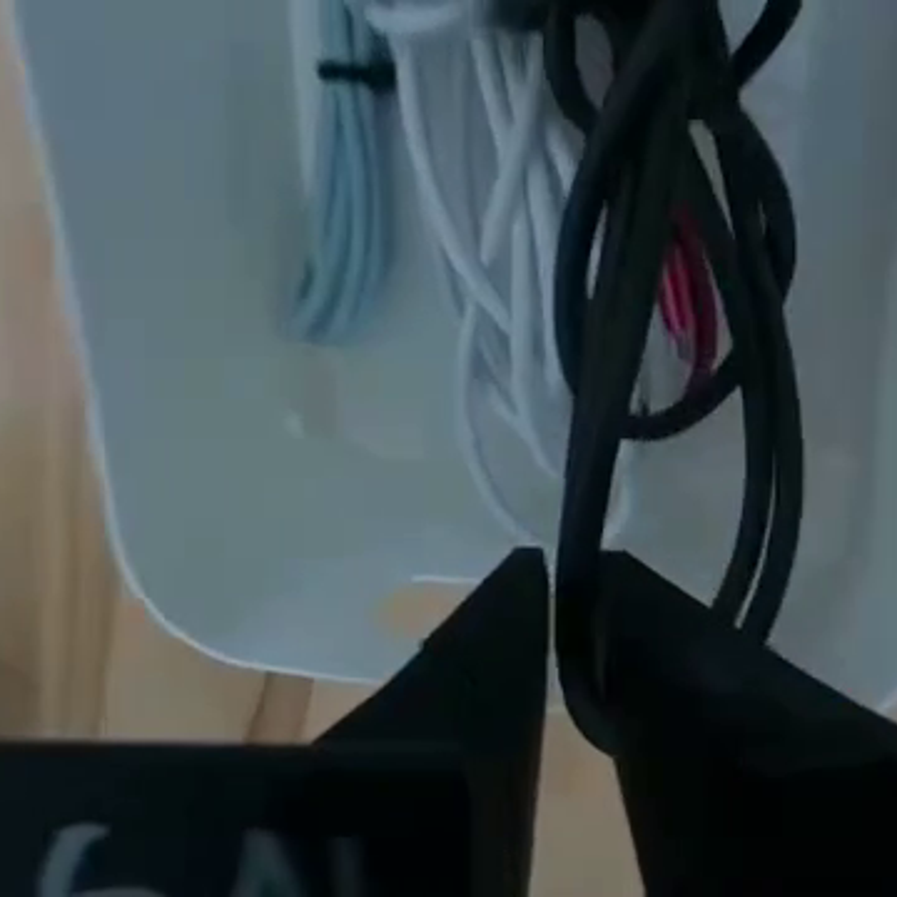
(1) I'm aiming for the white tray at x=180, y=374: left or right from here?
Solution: Left
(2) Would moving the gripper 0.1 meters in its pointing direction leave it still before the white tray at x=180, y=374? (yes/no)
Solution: No
